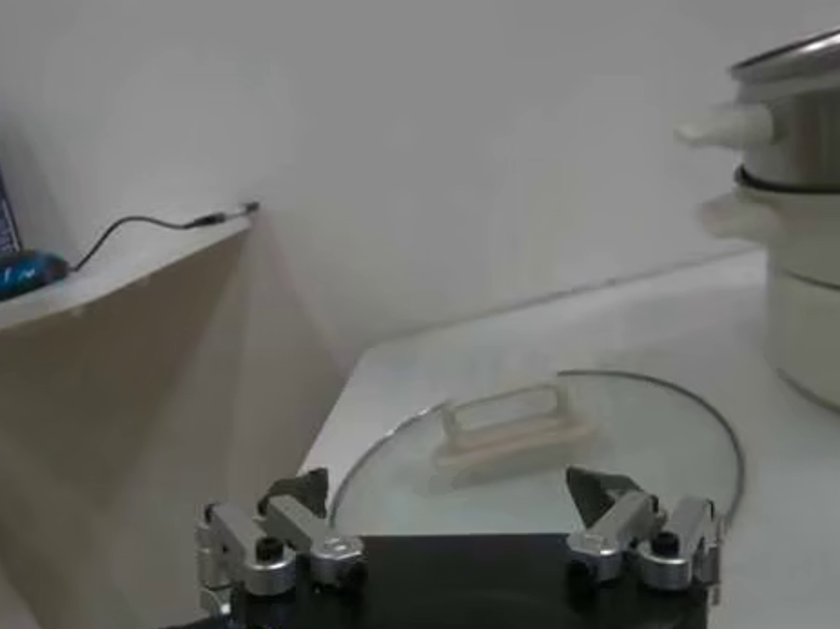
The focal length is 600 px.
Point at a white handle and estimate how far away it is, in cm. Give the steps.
Position in the image: (735, 125)
Opposite edges: (677, 126), (773, 126)
Span in pixels = 773 - 677 = 96 px
True span ≈ 5.7 cm
Depth = focal length × true span / span in pixels = 600 × 5.7 / 96 = 35.6 cm
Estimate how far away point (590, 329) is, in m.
0.618
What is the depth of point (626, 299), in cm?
66.1
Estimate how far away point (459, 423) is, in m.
0.473
